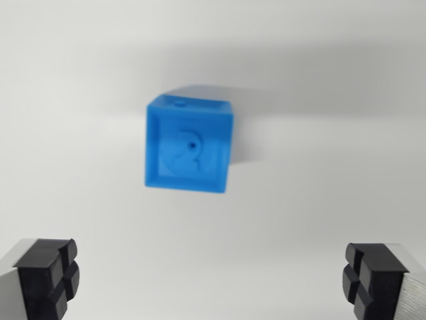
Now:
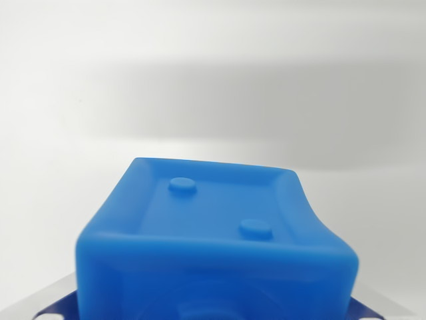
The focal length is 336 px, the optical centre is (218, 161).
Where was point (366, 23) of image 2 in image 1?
[401, 27]
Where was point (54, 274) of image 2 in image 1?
[129, 244]
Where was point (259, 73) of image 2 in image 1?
[309, 69]
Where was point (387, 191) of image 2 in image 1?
[416, 170]
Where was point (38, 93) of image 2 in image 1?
[124, 89]
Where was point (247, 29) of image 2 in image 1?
[301, 33]
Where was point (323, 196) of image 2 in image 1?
[362, 174]
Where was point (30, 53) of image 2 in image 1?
[119, 56]
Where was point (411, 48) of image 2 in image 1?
out of view
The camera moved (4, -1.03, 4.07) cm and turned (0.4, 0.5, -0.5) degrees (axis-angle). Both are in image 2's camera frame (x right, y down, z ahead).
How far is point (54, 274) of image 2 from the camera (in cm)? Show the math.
Match in image 1: (129, 244)
Lens distortion: small
With the camera's turn undone = (129, 244) rotated by (-0.4, -0.5, 0.5) degrees = (125, 246)
Parallax in x = 125 - 54 = 71 px
Pixels from centre = 125 - 218 = -93 px
Depth = (focal length * move right - pixels from centre * move ahead) / parallax = (336 * 4 - (-93) * 4.07) / 71 = (1344 - (-378.51)) / 71 = 1722.51 / 71 = 24.3 cm
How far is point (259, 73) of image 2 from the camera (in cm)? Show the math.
Match in image 1: (309, 69)
Lens distortion: small
With the camera's turn undone = (309, 69) rotated by (-0.4, -0.5, 0.5) degrees = (306, 73)
Parallax in x = 306 - 259 = 47 px
Pixels from centre = 306 - 218 = 88 px
Depth = (focal length * move right - pixels from centre * move ahead) / parallax = (336 * 4 - 88 * 4.07) / 47 = (1344 - 358.16) / 47 = 985.84 / 47 = 21.0 cm
